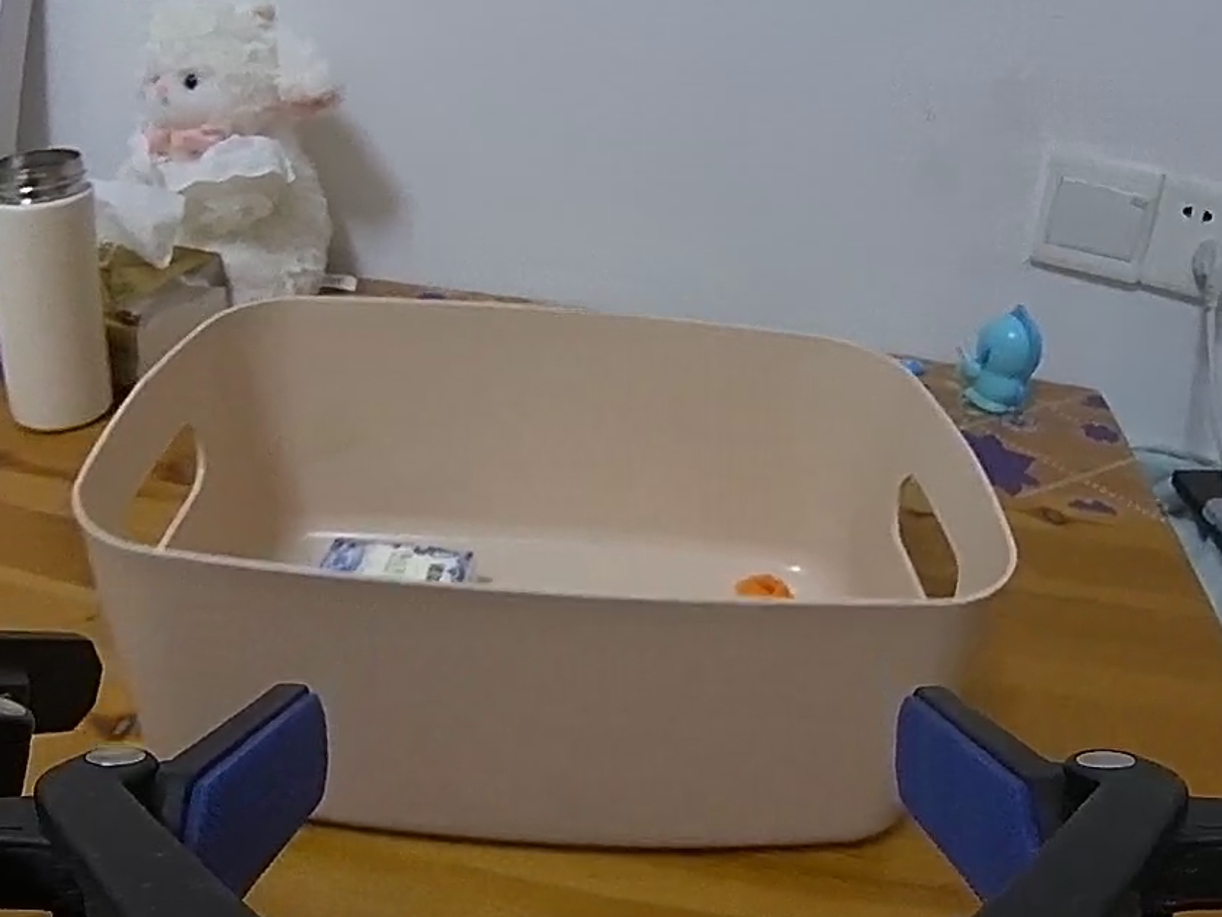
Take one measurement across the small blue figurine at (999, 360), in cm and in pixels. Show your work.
Real span ≈ 7.6 cm
Endpoints: (982, 409), (1019, 306)
Span in the image = √((1019 - 982)² + (409 - 306)²) = 109 px
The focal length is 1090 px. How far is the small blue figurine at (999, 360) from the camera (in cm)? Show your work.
Depth = focal length × real span / span in the image = 1090 × 7.6 / 109 = 76.0 cm
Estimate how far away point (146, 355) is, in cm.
61.4
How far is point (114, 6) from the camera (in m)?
0.74
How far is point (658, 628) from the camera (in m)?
0.29
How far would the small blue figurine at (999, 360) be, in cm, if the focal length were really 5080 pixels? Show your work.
Depth = focal length × real span / span in the image = 5080 × 7.6 / 109 = 354.2 cm
